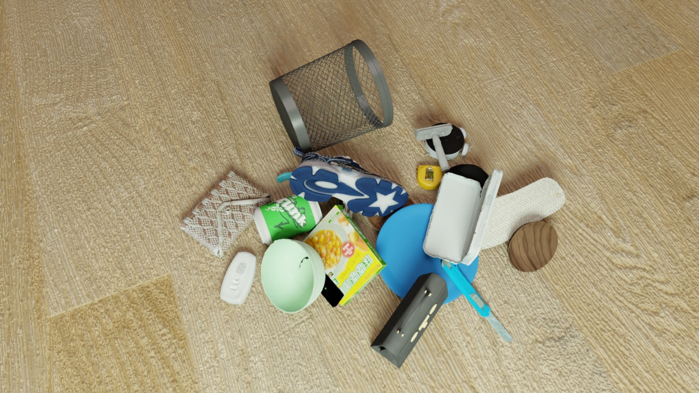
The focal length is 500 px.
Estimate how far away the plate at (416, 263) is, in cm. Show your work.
Edges: (382, 258), (478, 258)
Actual size ≈ 20.9 cm
Apparent size = 478 - 382 = 96 px
Depth = focal length × actual size / apparent size = 500 × 20.9 / 96 = 108.9 cm
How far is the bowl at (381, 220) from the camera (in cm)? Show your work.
Edges: (373, 227), (410, 198)
Actual size ≈ 10.6 cm
Apparent size = √((410 - 373)² + (227 - 198)²) = 47 px
Depth = focal length × actual size / apparent size = 500 × 10.6 / 47 = 112.8 cm
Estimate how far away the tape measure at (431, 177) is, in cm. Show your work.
Edges: (416, 177), (442, 177)
Actual size ≈ 6.1 cm
Apparent size = 442 - 416 = 26 px
Depth = focal length × actual size / apparent size = 500 × 6.1 / 26 = 117.3 cm
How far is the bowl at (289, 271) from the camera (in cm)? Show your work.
Edges: (292, 239), (292, 313)
Actual size ≈ 15.1 cm
Apparent size = 313 - 239 = 74 px
Depth = focal length × actual size / apparent size = 500 × 15.1 / 74 = 102.0 cm
